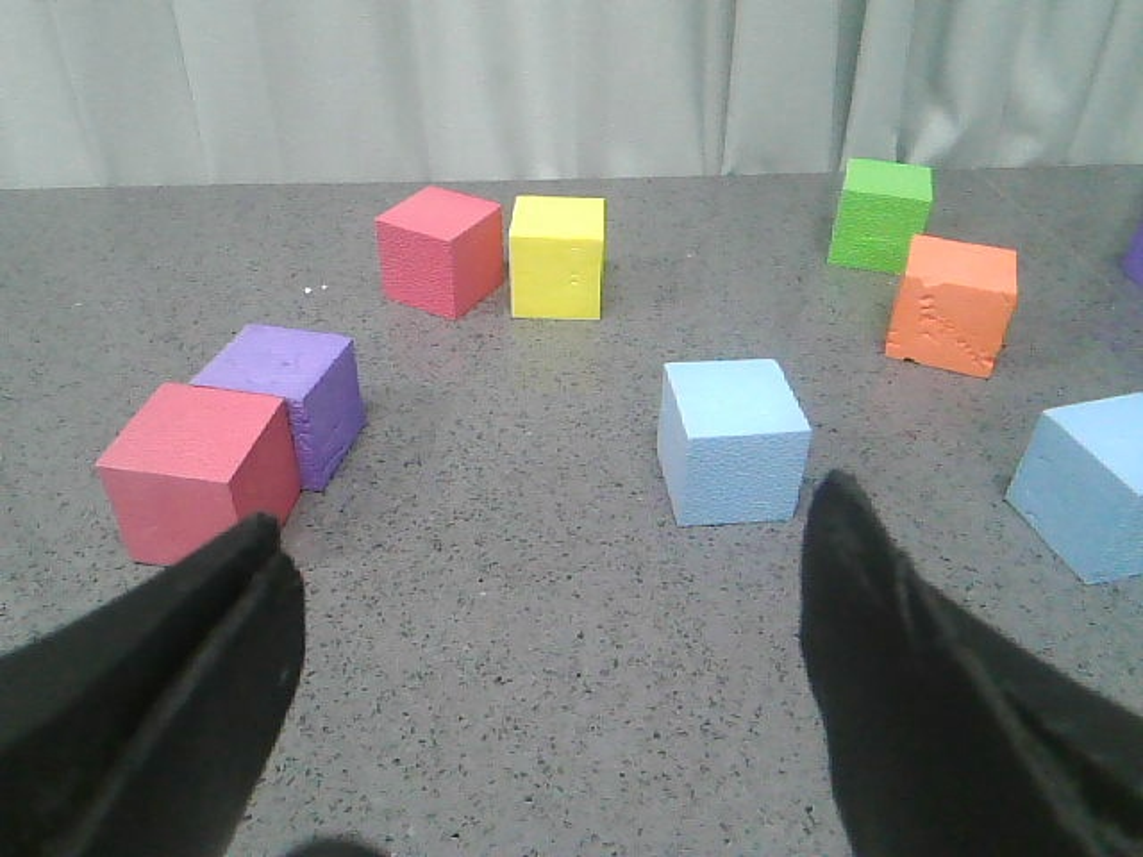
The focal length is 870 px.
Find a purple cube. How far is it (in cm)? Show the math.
Pixel: (308, 366)
Endpoints: (240, 332), (353, 438)
Size in pixels = √((353 - 240)² + (438 - 332)²) = 155 px
Actual size ≈ 8.0 cm
Depth = focal length × actual size / size in pixels = 870 × 8.0 / 155 = 44.9 cm
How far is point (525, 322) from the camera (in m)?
0.587
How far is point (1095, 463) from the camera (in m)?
0.394
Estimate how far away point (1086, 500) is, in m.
0.402
